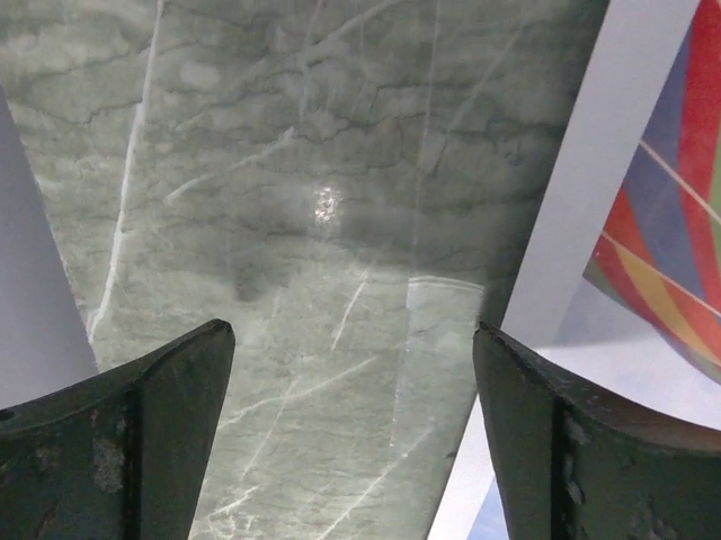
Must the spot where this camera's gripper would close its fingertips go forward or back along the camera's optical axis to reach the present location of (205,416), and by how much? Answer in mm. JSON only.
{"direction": "back", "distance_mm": 23}

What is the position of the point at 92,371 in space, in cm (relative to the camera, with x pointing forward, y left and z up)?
(19.3, 10.6, -4.0)

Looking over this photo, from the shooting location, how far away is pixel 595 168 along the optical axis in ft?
0.389

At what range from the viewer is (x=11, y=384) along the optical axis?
0.193 meters

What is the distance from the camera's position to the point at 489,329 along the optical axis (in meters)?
0.135

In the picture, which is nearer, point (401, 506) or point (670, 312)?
point (670, 312)

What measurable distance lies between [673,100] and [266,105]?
96mm

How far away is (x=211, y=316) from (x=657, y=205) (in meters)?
0.139

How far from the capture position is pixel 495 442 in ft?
0.399

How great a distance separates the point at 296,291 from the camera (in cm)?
15.6

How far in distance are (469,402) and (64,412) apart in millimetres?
130

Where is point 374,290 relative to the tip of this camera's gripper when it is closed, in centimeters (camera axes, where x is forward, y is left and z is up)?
(0.3, -0.7, 1.2)

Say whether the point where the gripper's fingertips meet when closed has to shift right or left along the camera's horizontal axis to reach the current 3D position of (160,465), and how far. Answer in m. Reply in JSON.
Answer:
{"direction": "left", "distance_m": 0.038}

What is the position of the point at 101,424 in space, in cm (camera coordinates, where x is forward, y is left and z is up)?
(7.8, 4.1, -2.5)

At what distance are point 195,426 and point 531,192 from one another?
10.4 centimetres

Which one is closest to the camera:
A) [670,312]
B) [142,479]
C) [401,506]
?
[142,479]

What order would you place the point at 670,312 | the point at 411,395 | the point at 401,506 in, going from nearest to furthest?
the point at 670,312
the point at 411,395
the point at 401,506

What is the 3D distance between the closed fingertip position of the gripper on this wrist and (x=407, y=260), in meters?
0.028

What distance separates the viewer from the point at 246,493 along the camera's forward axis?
0.228 metres

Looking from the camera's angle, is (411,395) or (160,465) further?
(411,395)

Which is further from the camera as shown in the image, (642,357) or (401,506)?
(401,506)

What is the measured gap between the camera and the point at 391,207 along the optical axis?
0.444 feet

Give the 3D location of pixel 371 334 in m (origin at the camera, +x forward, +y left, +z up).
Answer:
(0.162, -0.004, -0.022)

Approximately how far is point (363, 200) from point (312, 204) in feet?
0.048

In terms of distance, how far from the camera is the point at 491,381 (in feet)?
0.408

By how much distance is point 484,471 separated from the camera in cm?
18.9

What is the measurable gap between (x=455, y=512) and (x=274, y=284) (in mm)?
134
